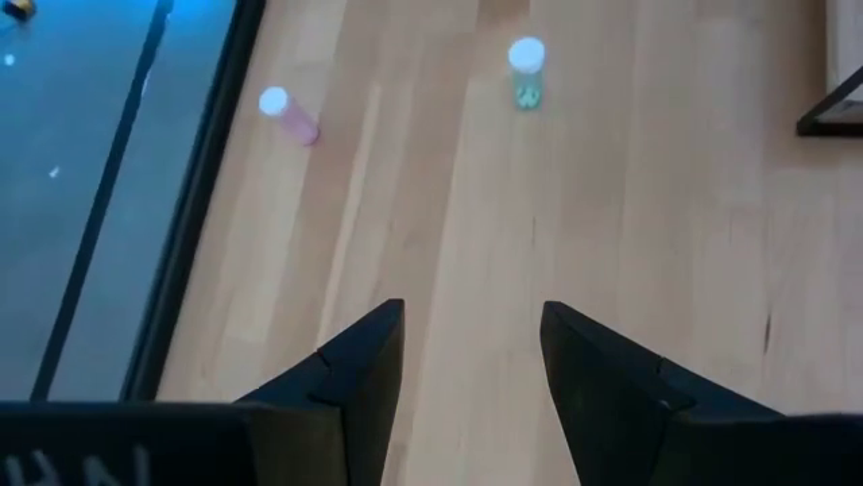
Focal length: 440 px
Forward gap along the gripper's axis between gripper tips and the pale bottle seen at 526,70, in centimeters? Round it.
25 cm

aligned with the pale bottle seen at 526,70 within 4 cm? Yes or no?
No

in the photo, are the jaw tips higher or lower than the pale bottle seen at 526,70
Lower

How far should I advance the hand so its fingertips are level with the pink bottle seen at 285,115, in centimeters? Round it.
29 cm

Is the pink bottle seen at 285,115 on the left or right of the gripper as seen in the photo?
Left

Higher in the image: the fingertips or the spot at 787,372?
The fingertips

